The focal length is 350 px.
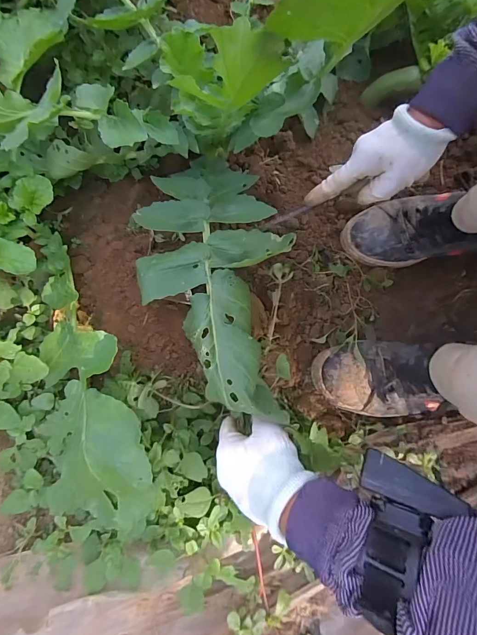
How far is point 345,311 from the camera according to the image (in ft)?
1.469

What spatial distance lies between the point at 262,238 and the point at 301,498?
0.748ft

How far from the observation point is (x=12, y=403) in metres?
0.403

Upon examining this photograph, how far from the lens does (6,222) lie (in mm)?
396

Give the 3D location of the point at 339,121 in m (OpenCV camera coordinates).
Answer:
(0.153, -0.304, 0.506)

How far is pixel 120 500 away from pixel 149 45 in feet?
1.607

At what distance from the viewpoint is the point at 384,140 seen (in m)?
0.319

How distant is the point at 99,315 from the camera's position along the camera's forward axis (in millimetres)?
453

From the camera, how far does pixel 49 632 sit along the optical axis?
374mm

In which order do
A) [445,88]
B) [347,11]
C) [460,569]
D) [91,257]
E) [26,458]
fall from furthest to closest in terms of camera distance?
1. [91,257]
2. [26,458]
3. [445,88]
4. [460,569]
5. [347,11]

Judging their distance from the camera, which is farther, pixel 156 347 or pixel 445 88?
pixel 156 347

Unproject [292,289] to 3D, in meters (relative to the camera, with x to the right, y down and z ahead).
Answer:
(0.070, -0.043, 0.466)

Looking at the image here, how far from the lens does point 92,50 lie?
1.250 ft

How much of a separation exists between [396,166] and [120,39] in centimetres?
35.0

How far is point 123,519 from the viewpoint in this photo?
364 millimetres

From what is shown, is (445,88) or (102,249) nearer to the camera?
(445,88)

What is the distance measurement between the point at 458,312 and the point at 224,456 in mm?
343

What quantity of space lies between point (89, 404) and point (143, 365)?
90 mm

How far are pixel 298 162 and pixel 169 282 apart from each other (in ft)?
0.977

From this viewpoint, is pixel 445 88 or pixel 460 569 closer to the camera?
pixel 460 569

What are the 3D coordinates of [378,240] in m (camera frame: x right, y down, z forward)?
(0.177, -0.104, 0.450)

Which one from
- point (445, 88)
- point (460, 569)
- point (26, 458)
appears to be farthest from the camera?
point (26, 458)

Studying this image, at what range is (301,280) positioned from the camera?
457 millimetres
